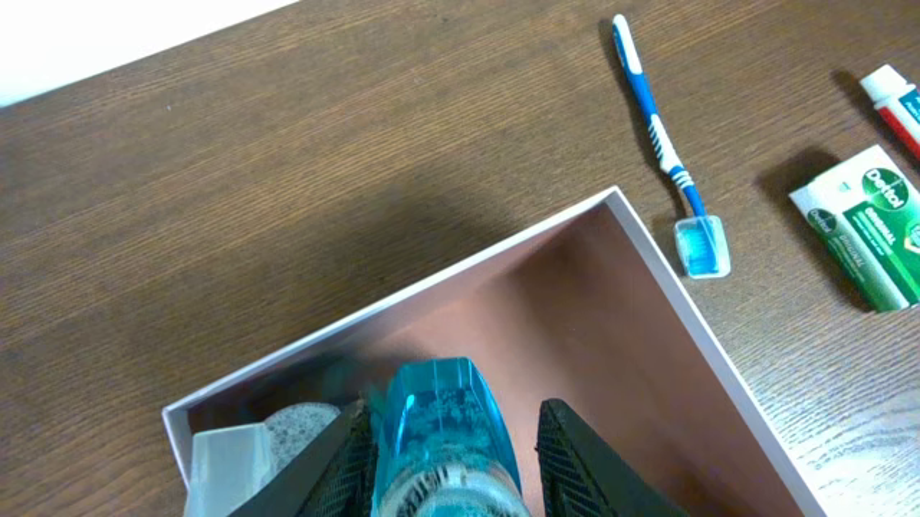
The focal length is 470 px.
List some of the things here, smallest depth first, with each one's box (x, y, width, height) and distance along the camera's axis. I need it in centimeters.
- green soap box: [791, 145, 129, 167], 26.8 cm
- white cardboard box: [162, 187, 662, 329], 27.0 cm
- blue toothbrush: [612, 14, 118, 265], 27.3 cm

